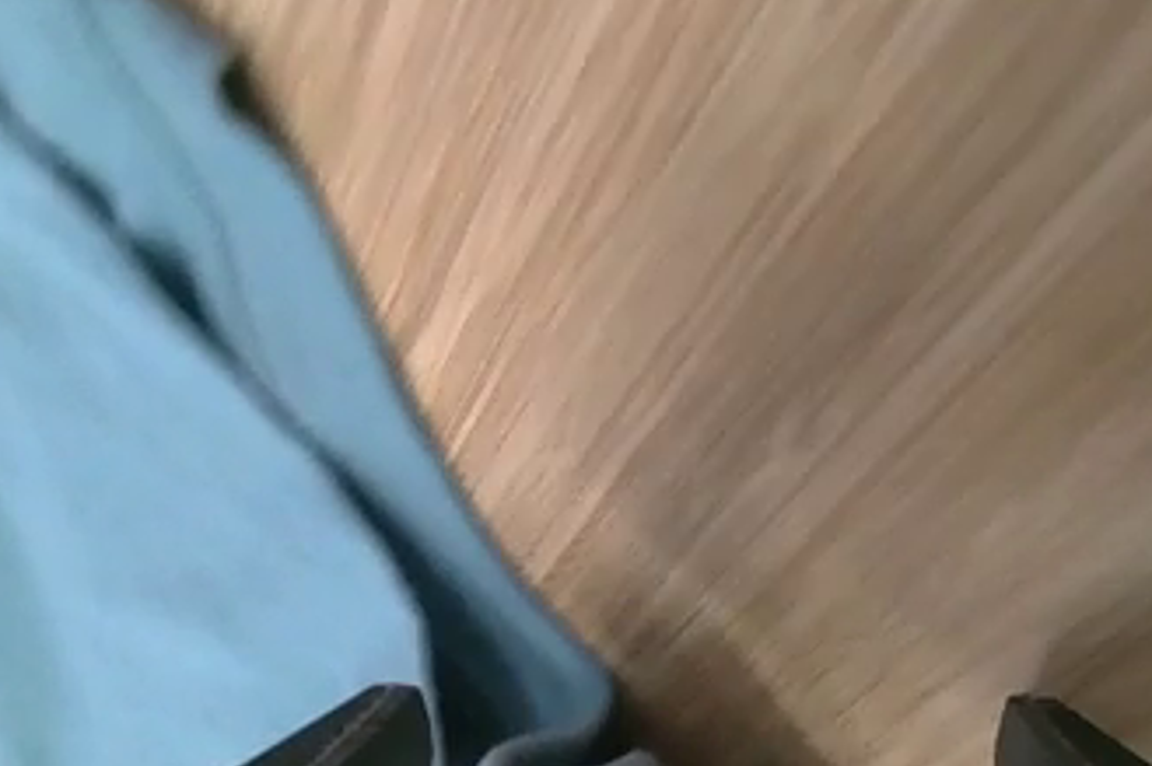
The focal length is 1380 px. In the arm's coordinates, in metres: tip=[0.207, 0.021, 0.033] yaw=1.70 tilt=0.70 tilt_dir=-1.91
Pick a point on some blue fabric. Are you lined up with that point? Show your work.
Blue fabric: at (29, 480)
Where the gripper would land if lowered straight down: (818, 611)
Gap right in the image ≈ -0.162 m
Gap up in the image ≈ -0.031 m (as if seen from straight overhead; perspective puts the point's pixel above the landing spot)
Image right, in the arm's axes = (cos(yaw), sin(yaw)) = (cos(1.70), sin(1.70)) = (-0.129, 0.992)
Image up, in the arm's axes = (-sin(yaw), cos(yaw)) = (-0.992, -0.129)
Move = gap right × image right + gap up × image up = -0.162 × (-0.129, 0.992) + (-0.031) × (-0.992, -0.129) = (0.052, -0.157) m
Goal = tip + move = (0.207, 0.021) + (0.052, -0.157) = (0.259, -0.136) m
Length of the move = √(0.052² + (-0.157)²) = 0.165 m
Lined up (within 0.02 m)? 0.165 ≥ 0.02, so no
